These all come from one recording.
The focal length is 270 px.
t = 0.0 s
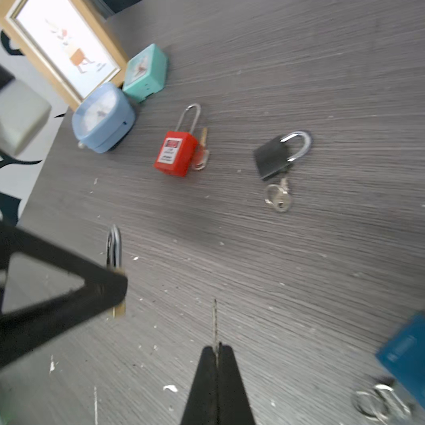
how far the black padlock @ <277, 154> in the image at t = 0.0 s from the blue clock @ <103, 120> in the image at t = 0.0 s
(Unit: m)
0.274 m.
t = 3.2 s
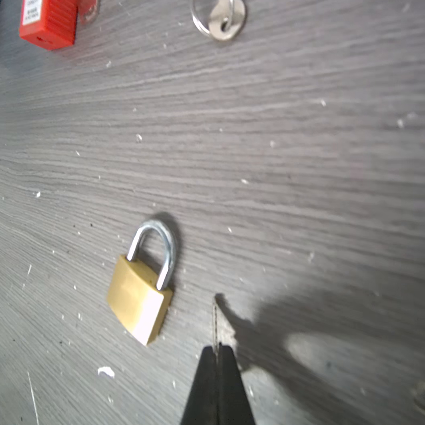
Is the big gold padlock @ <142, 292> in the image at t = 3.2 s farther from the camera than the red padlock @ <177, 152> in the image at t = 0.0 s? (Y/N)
N.
